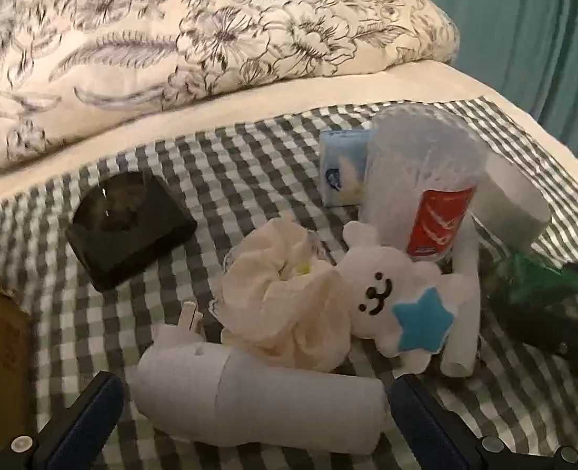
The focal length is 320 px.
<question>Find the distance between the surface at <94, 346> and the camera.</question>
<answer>The depth of the surface at <94, 346> is 0.145 m.</answer>
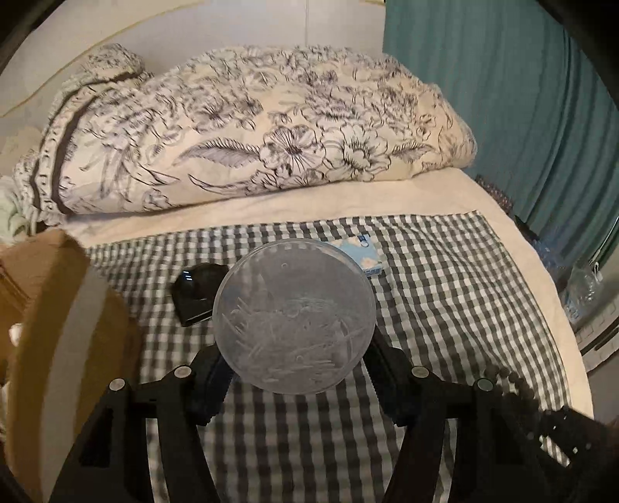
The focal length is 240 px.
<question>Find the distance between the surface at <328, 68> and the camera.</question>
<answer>The depth of the surface at <328, 68> is 0.436 m.</answer>
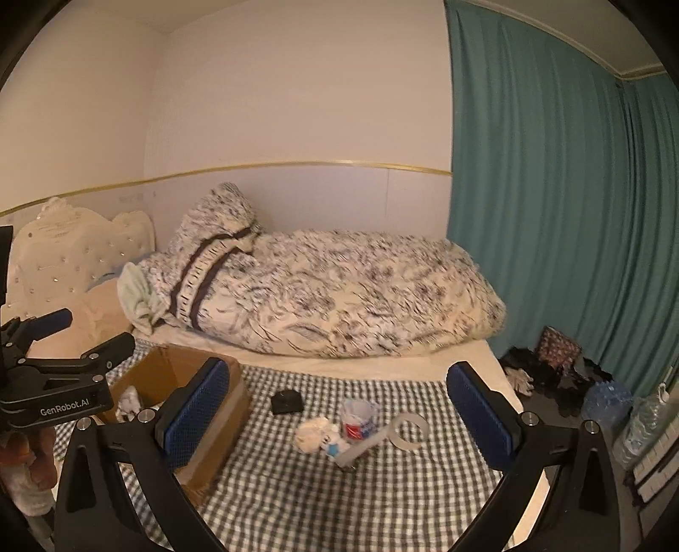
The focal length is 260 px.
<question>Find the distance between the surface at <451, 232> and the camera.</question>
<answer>The depth of the surface at <451, 232> is 1.307 m.</answer>
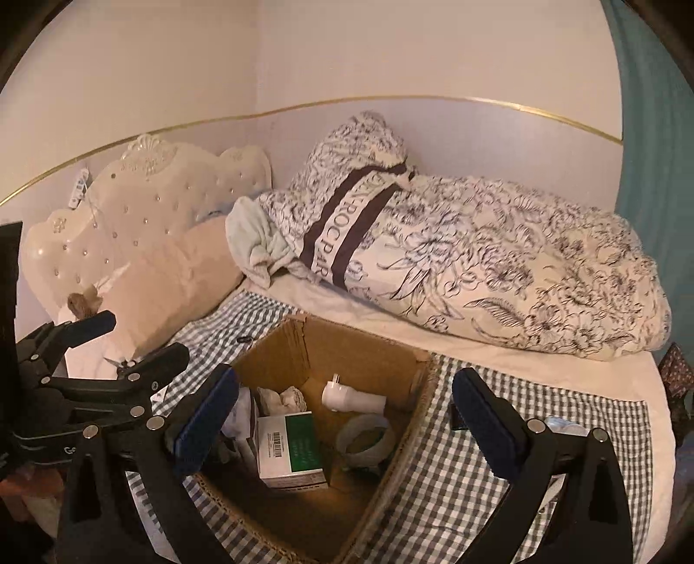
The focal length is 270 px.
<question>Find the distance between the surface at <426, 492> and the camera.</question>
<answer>The depth of the surface at <426, 492> is 0.280 m.</answer>
